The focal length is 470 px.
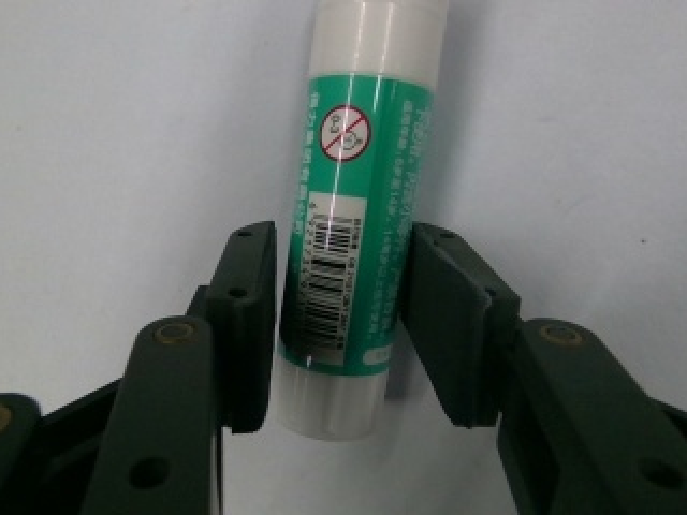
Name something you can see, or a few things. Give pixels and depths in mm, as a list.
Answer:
- glue stick [342,215]: 89 mm

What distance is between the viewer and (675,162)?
0.096m

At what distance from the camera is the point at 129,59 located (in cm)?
12.5

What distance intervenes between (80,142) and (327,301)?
0.095 metres

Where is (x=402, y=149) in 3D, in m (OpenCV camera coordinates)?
(0.011, -0.021, 0.090)

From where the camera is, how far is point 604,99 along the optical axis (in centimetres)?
9.8

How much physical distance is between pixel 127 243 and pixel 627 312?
0.414 feet

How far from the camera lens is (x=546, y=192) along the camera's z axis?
10.2cm

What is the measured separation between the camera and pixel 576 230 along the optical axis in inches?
4.00

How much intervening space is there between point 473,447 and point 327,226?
0.212 ft

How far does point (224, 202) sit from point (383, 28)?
6.0 centimetres

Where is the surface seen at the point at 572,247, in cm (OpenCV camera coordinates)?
(4.8, -0.2, 10.2)

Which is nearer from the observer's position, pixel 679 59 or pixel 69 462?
pixel 69 462

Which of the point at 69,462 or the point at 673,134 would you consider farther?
the point at 673,134

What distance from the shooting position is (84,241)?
13.4cm

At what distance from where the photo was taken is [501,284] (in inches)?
2.91

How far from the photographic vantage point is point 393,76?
8.6 centimetres
